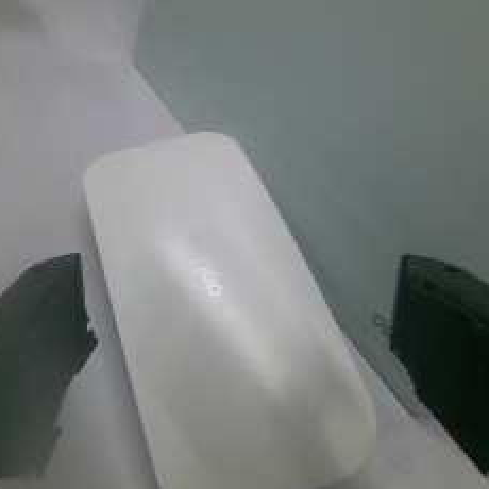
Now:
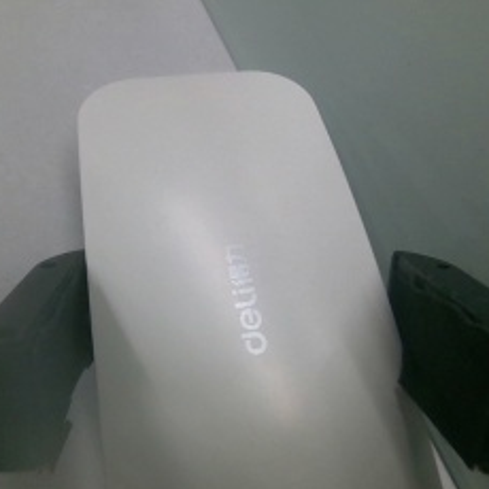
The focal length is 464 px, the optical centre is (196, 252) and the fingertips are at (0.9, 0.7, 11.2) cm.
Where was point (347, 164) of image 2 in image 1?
[276, 195]
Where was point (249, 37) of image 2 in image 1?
[193, 109]
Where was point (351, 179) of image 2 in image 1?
[281, 207]
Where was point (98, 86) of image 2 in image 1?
[94, 158]
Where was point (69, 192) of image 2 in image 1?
[84, 236]
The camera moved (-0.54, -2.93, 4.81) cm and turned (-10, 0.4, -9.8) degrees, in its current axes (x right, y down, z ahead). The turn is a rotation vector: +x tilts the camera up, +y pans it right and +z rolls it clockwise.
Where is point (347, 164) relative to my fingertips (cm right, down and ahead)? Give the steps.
Same point in image 1: (276, 195)
Lens distortion: small
Corrected for the turn = (276, 195) rotated by (10, -0.4, 9.8) degrees = (291, 126)
Shift in x = 291 - 347 = -56 px
Pixels from centre = 291 - 196 = 95 px
Depth = (focal length * move right - pixels from centre * move ahead) / shift = (464 * (-0.54) - 95 * 4.81) / (-56) = (-250.56 - 456.95) / (-56) = -707.51 / (-56) = 12.6 cm
Right of the camera = (x - centre x) * depth / focal length = (347 - 196) * 12.6 / 464 = 4.1 cm
Down from the camera = (y - centre y) * depth / focal length = (164 - 252) * 12.6 / 464 = -2.4 cm
Offset = (right, down, depth) - fingertips = (4.1, -2.4, 12.6) - (0.9, 0.7, 11.2) = (3.2, -3.1, 1.4) cm
Between the fingers? no
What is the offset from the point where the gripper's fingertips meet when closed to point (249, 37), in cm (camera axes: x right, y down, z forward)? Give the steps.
Same point in image 1: (193, 109)
Lens distortion: small
Corrected for the turn = (193, 109) rotated by (10, -0.4, 9.8) degrees = (223, 16)
Shift in x = 223 - 249 = -26 px
Pixels from centre = 223 - 196 = 27 px
Depth = (focal length * move right - pixels from centre * move ahead) / shift = (464 * (-0.54) - 27 * 4.81) / (-26) = (-250.56 - 129.87) / (-26) = -380.43 / (-26) = 14.6 cm
Right of the camera = (x - centre x) * depth / focal length = (249 - 196) * 14.6 / 464 = 1.7 cm
Down from the camera = (y - centre y) * depth / focal length = (37 - 252) * 14.6 / 464 = -6.8 cm
Offset = (right, down, depth) - fingertips = (1.7, -6.8, 14.6) - (0.9, 0.7, 11.2) = (0.8, -7.5, 3.4) cm
Between the fingers? no
